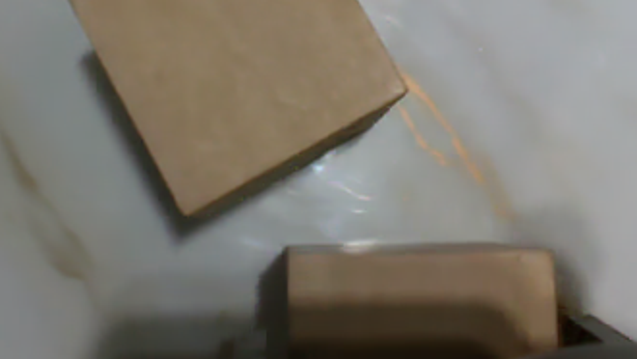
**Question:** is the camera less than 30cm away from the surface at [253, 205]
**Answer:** Yes

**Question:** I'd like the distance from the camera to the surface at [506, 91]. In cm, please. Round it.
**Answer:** 26cm

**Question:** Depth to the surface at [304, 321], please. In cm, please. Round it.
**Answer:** 19cm

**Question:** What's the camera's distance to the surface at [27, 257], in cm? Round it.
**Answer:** 25cm

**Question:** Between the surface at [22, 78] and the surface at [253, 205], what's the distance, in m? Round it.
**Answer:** 0.08m

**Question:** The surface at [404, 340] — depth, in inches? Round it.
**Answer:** 8in

